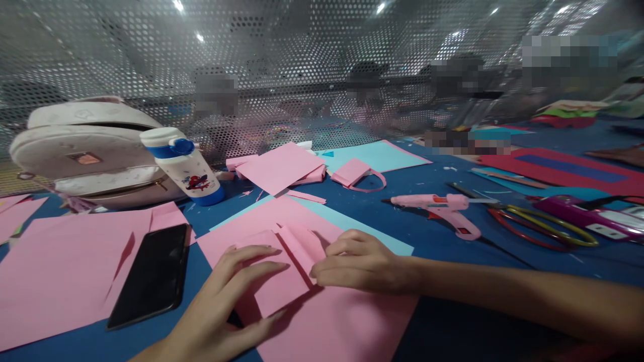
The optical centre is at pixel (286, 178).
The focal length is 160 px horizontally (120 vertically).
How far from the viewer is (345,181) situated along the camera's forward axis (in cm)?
38.2

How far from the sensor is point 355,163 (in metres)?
0.422

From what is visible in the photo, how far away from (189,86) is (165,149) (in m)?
0.850

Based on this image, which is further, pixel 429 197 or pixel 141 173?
pixel 141 173

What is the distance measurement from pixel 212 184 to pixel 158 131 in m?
0.155

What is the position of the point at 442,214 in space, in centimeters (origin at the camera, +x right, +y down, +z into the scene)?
(26.0, 7.9, 26.0)

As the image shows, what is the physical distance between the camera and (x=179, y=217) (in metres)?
0.340

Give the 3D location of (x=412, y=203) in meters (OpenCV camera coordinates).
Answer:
(0.232, 0.061, 0.289)

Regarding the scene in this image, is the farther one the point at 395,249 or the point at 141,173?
the point at 141,173

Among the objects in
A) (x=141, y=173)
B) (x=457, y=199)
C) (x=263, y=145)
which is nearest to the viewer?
(x=457, y=199)

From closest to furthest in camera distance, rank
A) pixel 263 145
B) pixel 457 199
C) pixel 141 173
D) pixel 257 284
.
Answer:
pixel 257 284 → pixel 457 199 → pixel 141 173 → pixel 263 145

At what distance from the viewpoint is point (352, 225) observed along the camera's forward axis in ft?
0.969

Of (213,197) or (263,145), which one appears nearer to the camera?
(213,197)

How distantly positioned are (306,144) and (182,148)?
0.344 meters

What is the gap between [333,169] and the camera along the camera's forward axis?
461 mm

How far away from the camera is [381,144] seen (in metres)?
0.594

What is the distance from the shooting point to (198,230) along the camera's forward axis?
31.2 centimetres

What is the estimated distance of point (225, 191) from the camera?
42.3 centimetres

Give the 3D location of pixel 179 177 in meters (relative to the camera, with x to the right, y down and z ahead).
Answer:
(-0.203, -0.002, 0.295)

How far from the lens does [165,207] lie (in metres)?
0.342

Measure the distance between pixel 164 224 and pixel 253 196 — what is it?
0.192 metres

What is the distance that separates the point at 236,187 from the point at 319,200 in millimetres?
231

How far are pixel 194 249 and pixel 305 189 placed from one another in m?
0.278
